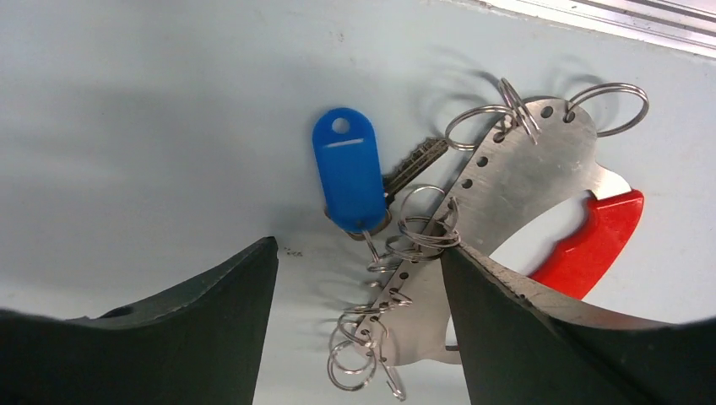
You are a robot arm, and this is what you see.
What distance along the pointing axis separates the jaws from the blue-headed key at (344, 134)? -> 13 mm
